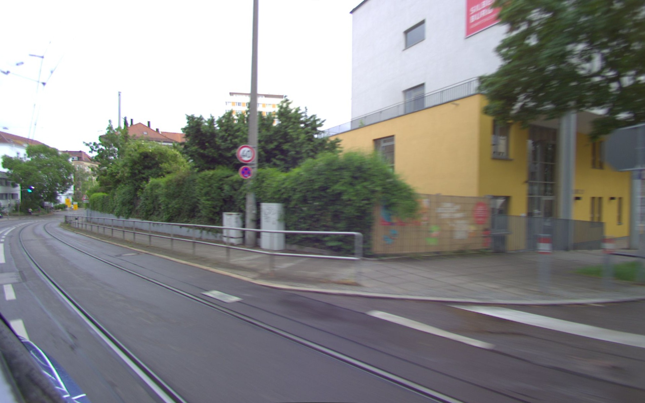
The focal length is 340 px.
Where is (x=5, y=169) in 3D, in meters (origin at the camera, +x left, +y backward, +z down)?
(68.33, -73.33, -6.61)

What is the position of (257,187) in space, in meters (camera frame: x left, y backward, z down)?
(1.97, -11.08, -0.41)

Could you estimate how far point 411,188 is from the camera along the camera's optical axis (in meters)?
8.89

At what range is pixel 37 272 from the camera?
7708 millimetres

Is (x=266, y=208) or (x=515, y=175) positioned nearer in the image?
(x=266, y=208)

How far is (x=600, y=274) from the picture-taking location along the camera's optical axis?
7.54 m

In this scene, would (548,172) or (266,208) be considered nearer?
(266,208)

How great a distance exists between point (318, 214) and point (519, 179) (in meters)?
11.1

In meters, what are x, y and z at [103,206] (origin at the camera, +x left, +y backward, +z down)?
(19.36, -30.34, 0.51)

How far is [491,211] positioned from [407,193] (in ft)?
13.0

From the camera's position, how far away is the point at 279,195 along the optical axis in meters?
10.4

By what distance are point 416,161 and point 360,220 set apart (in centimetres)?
965

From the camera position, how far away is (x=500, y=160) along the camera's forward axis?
14654 mm

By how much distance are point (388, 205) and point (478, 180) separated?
7451 mm

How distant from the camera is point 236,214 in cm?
1171

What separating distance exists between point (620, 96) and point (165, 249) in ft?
44.5

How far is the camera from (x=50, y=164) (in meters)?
78.6

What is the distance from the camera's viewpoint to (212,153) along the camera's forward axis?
13.7 m

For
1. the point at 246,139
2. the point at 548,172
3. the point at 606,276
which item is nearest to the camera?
the point at 606,276

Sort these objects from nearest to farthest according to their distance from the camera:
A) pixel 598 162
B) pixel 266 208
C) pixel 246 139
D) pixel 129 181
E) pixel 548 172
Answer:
pixel 266 208, pixel 246 139, pixel 548 172, pixel 598 162, pixel 129 181

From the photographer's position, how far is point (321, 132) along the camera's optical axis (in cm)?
1456

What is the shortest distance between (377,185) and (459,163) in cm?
821

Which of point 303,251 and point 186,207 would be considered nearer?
point 303,251
